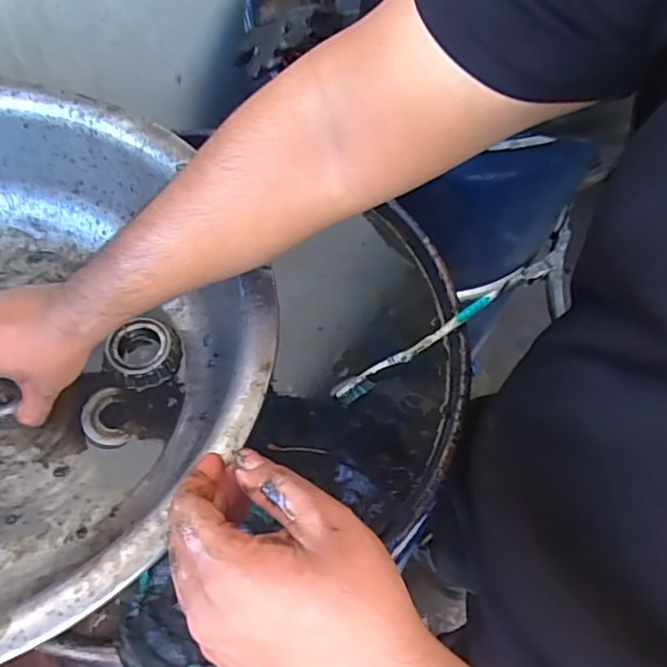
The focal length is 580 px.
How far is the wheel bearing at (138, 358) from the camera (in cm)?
53.4
